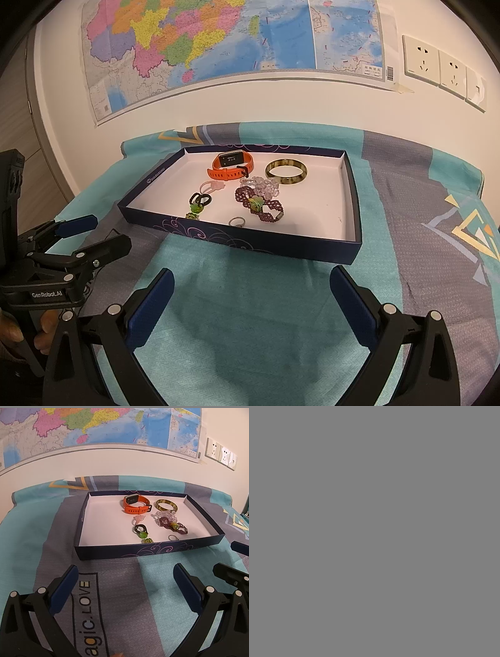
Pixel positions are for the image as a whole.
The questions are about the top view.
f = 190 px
The shallow navy cardboard box lid at column 237, row 242 appears at a camera distance of 0.182 m.
Taking the teal patterned cloth at column 237, row 312 as the reference, the surface at column 289, row 82 is farther away by 0.158 m.
Of the surface at column 202, row 271 and the surface at column 339, row 104, the camera is closer to the surface at column 202, row 271.
